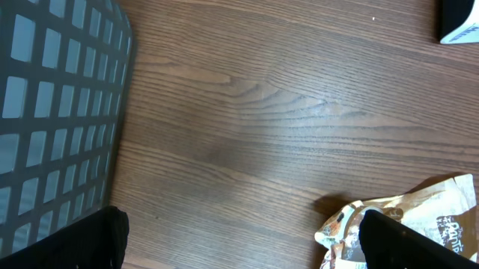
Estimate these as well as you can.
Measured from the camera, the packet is 30.2 cm away.
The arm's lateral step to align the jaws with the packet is 24.5 cm right.
